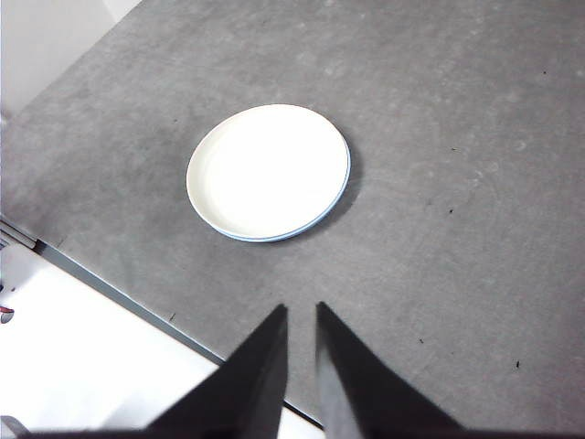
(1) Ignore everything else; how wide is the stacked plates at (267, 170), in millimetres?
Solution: Approx. 199 millimetres
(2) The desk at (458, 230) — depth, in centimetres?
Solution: Approx. 43.7 centimetres
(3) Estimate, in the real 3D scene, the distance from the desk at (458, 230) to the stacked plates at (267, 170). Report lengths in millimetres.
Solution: Approx. 243 millimetres
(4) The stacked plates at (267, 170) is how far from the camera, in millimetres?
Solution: Approx. 534 millimetres
